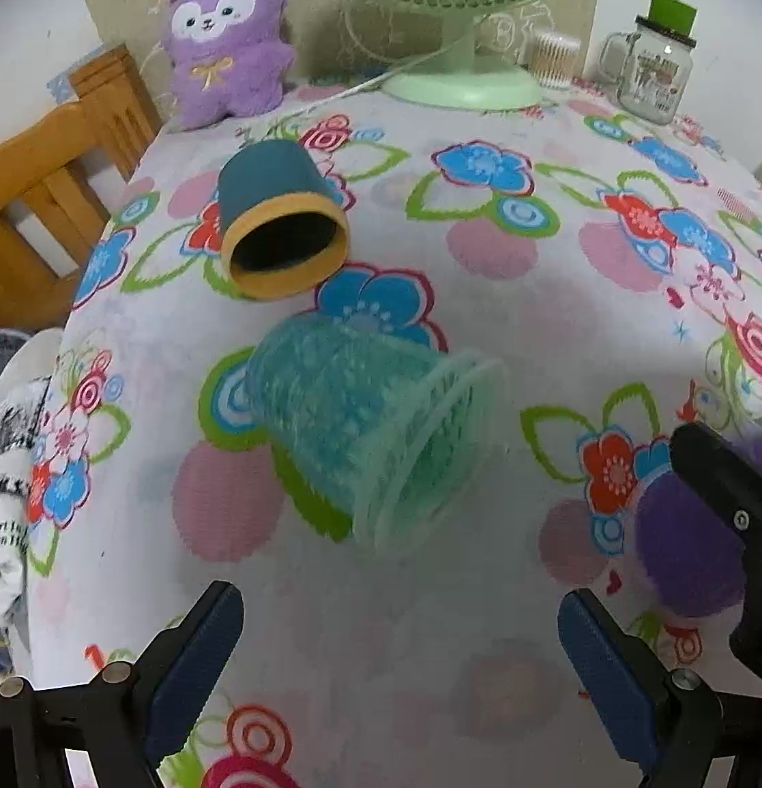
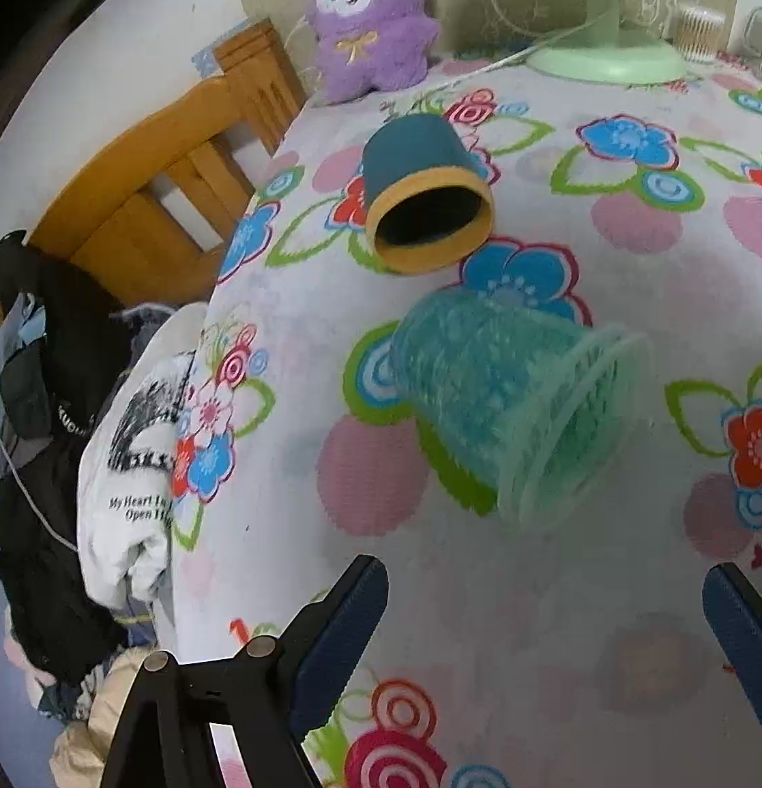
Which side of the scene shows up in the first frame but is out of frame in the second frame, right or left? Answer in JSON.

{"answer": "right"}

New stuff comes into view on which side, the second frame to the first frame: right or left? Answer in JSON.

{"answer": "right"}

